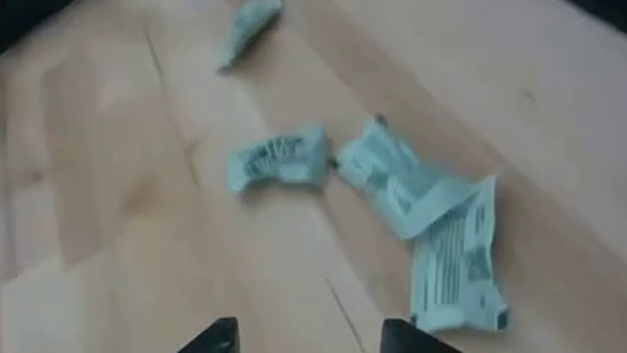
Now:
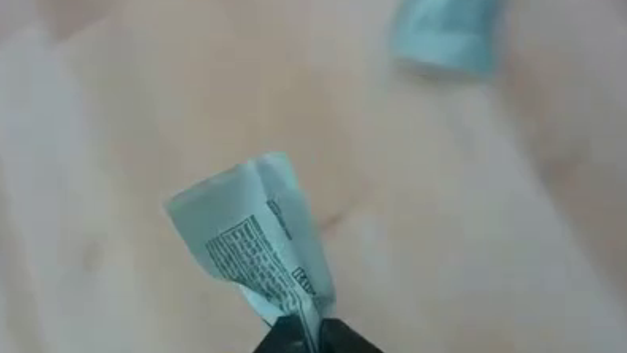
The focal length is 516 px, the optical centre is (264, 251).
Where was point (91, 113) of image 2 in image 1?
[83, 323]
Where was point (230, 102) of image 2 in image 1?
[185, 314]
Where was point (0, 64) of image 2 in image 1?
[26, 284]
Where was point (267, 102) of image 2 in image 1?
[212, 314]
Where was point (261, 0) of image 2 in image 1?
[216, 235]
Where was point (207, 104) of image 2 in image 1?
[168, 315]
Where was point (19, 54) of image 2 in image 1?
[41, 277]
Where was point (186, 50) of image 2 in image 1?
[158, 273]
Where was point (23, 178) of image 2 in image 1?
out of view
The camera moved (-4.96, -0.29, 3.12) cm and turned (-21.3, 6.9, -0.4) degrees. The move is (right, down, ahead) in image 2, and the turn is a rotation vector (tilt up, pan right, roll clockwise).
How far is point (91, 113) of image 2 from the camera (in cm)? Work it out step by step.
In image 1: (83, 323)
Lens distortion: small
With the camera's turn undone = (83, 323) rotated by (21.3, -6.9, 0.4) degrees = (5, 125)
Shift in x = 5 - 91 = -86 px
Pixels from centre = 5 - 264 = -259 px
Depth = (focal length × move right - pixels from centre × move ahead) / shift = (516 × (-4.96) - (-259) × 3.12) / (-86) = (-2559.36 - (-808.08)) / (-86) = -1751.28 / (-86) = 20.4 cm
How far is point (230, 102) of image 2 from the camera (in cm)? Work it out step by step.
In image 1: (185, 314)
Lens distortion: small
With the camera's turn undone = (185, 314) rotated by (21.3, -6.9, 0.4) degrees = (117, 117)
Shift in x = 117 - 230 = -113 px
Pixels from centre = 117 - 264 = -147 px
Depth = (focal length × move right - pixels from centre × move ahead) / shift = (516 × (-4.96) - (-147) × 3.12) / (-113) = (-2559.36 - (-458.64)) / (-113) = -2100.72 / (-113) = 18.6 cm
